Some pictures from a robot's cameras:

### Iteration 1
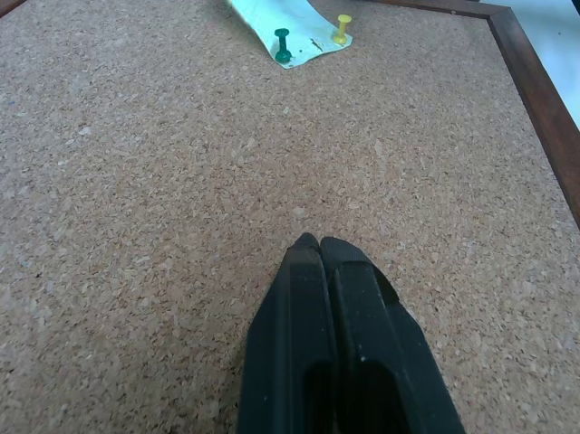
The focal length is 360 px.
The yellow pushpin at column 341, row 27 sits 7 inches from the camera.
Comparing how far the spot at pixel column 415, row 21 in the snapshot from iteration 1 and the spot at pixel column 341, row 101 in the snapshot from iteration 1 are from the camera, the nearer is the spot at pixel column 341, row 101 in the snapshot from iteration 1.

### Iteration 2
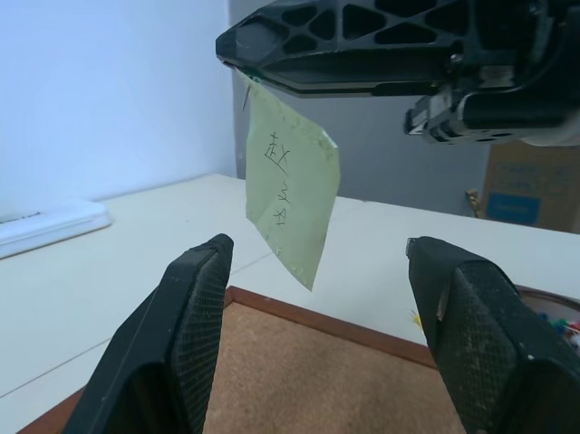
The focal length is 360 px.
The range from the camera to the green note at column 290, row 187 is 5 inches.
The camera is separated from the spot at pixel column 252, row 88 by 4 inches.
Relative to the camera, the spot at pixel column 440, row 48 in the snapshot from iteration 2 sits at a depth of 4 inches.
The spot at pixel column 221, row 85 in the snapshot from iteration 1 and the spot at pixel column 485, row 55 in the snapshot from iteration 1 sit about 6 inches from each other.

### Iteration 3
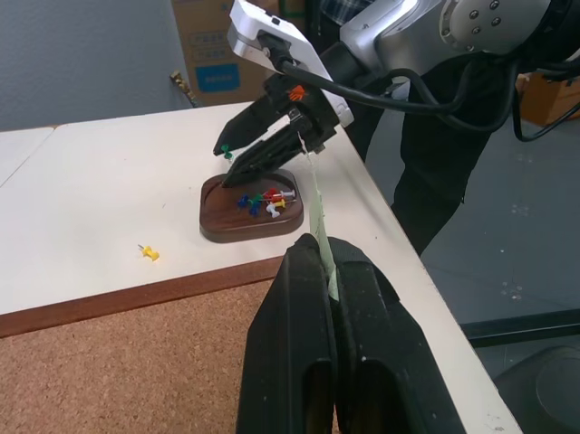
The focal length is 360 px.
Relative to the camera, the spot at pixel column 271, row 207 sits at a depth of 12 inches.
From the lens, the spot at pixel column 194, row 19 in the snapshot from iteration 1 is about 7 inches away.
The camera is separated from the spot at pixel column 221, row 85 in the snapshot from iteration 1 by 6 inches.
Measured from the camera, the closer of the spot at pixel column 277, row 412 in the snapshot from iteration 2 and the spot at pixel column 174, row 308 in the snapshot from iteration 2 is the spot at pixel column 174, row 308 in the snapshot from iteration 2.
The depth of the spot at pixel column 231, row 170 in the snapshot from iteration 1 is 5 inches.
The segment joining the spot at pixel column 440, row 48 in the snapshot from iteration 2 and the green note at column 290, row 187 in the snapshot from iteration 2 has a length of 2 inches.
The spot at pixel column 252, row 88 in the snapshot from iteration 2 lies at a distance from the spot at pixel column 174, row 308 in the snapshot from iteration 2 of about 3 inches.
